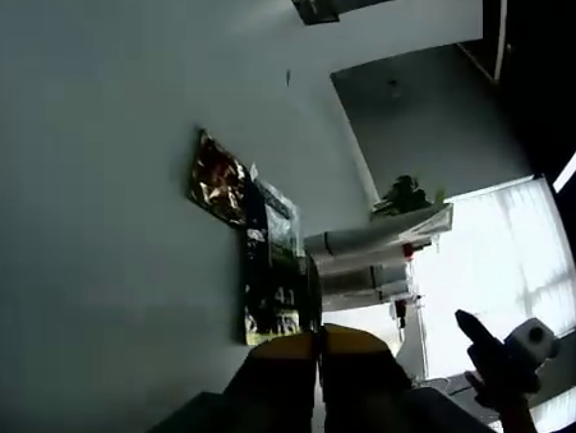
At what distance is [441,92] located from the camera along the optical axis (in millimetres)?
2751

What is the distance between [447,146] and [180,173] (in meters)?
3.086

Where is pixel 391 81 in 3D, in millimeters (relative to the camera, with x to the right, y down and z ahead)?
(1368, -1826, 3110)

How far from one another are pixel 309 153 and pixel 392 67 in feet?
11.971

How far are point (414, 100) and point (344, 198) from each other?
3.000 metres

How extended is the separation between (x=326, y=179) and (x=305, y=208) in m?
0.166

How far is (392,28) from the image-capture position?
2.184 meters

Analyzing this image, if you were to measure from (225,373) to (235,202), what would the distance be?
0.430ft

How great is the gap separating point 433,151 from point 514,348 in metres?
2.835

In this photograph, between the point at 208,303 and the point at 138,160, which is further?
the point at 208,303

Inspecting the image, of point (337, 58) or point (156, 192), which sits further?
point (337, 58)

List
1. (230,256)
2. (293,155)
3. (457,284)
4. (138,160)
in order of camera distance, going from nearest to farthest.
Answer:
(138,160) → (230,256) → (293,155) → (457,284)

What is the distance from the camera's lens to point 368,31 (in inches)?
88.69

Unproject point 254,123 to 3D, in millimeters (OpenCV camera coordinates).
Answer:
(-39, -104, 289)

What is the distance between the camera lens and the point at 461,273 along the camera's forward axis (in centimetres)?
213.3

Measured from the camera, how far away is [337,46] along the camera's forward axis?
2468mm

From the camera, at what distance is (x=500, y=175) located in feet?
7.146

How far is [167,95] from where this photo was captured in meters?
0.166

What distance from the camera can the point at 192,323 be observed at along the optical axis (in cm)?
14.6

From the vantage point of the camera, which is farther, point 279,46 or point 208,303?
point 279,46

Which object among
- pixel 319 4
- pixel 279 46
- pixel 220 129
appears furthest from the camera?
pixel 319 4

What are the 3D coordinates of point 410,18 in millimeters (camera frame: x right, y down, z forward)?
(1231, -2065, 2028)

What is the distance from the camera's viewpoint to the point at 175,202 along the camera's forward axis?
0.525ft
